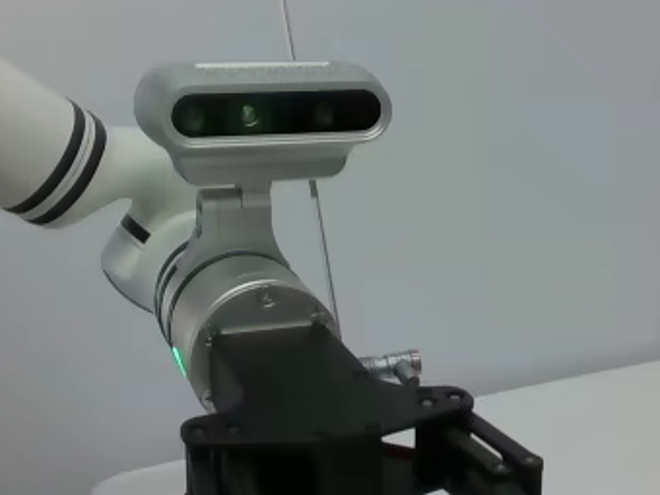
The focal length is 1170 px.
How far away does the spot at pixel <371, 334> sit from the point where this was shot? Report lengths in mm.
876 millimeters.
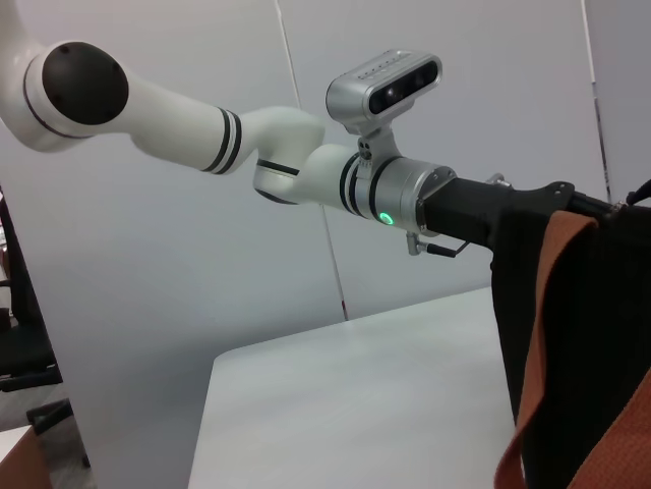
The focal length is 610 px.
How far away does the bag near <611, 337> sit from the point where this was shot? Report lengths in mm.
288 millimeters.
